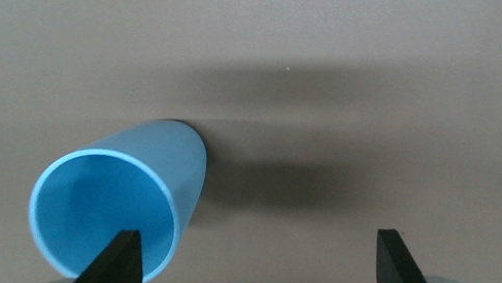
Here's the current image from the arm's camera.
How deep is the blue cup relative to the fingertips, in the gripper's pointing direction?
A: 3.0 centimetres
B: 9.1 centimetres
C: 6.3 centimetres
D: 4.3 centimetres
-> B
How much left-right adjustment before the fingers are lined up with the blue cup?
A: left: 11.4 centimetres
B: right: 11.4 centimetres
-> A
